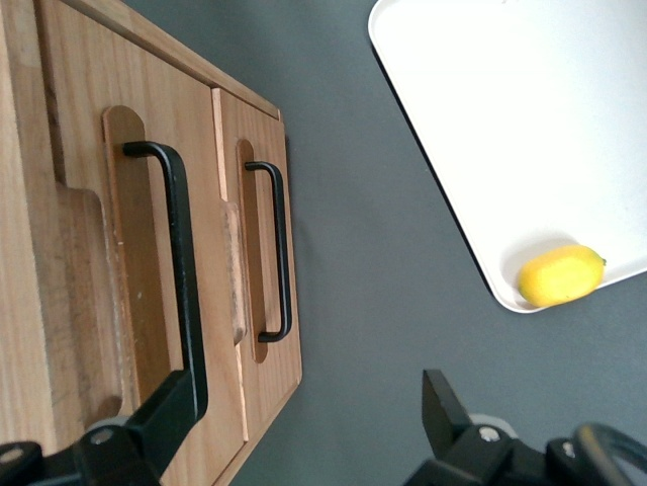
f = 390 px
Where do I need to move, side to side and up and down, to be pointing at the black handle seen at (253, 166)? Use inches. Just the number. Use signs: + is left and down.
[2.3, -3.8]
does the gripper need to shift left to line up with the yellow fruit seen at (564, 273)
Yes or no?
No
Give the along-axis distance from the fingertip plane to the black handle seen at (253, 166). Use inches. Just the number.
8.3
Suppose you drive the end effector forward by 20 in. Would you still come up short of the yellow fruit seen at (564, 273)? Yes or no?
No
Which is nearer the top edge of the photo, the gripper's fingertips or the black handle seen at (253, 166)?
The black handle seen at (253, 166)
